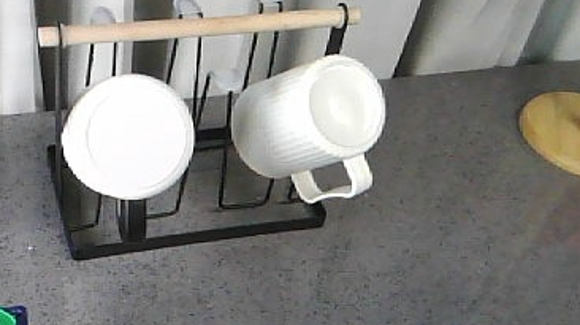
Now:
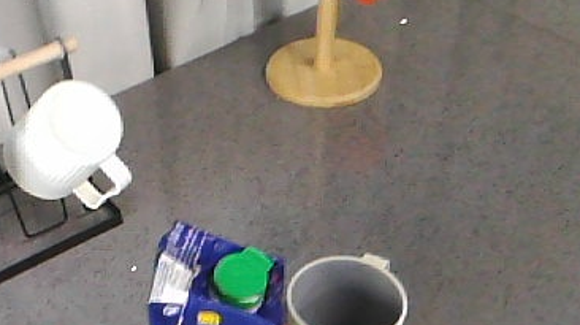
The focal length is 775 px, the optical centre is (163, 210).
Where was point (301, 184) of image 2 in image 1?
[538, 255]
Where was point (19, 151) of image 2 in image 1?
[258, 113]
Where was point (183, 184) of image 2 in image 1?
[399, 207]
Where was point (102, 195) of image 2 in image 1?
[322, 191]
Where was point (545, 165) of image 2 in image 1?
out of view
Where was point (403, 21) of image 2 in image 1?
out of view
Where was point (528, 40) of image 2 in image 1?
out of view
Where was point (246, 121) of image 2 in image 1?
[486, 161]
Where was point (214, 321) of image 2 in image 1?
out of view
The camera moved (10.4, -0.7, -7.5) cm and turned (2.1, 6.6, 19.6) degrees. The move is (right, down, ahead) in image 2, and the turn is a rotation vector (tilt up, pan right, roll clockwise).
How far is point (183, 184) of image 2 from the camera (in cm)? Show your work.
Match in image 1: (399, 207)
Lens distortion: small
Corrected for the turn = (399, 207) rotated by (-2.1, -6.6, -19.6) degrees = (296, 173)
Disparity in x = 296 - 183 = 113 px
Pixels from centre = 296 - 163 = 133 px
Depth = (focal length × move right - pixels from centre × move ahead) / disparity = (775 × 10.4 - 133 × (-7.5)) / 113 = (8060 - (-997.5)) / 113 = 9057.5 / 113 = 80.2 cm
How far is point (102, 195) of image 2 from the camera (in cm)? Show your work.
Match in image 1: (322, 191)
Lens distortion: small
Corrected for the turn = (322, 191) rotated by (-2.1, -6.6, -19.6) degrees = (222, 183)
Disparity in x = 222 - 102 = 120 px
Pixels from centre = 222 - 163 = 59 px
Depth = (focal length × move right - pixels from centre × move ahead) / disparity = (775 × 10.4 - 59 × (-7.5)) / 120 = (8060 - (-442.5)) / 120 = 8502.5 / 120 = 70.9 cm
